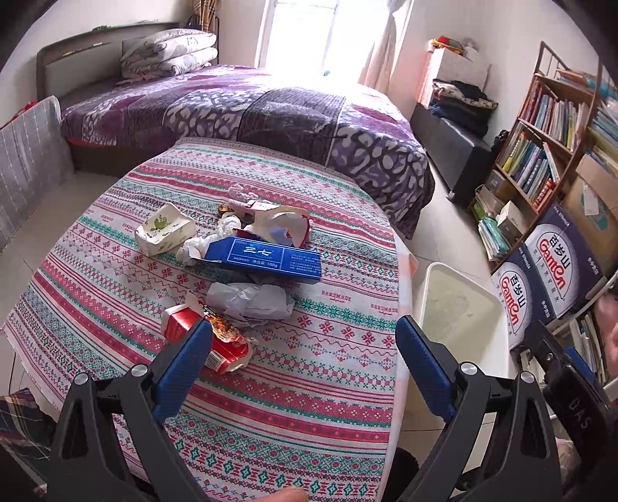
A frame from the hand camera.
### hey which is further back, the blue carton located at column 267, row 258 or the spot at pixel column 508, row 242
spot at pixel column 508, row 242

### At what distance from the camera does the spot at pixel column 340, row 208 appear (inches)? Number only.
17.5

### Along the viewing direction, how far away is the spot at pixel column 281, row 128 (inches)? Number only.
22.3

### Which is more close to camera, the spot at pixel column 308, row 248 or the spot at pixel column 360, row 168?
spot at pixel column 308, row 248

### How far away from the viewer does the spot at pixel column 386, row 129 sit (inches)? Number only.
24.7

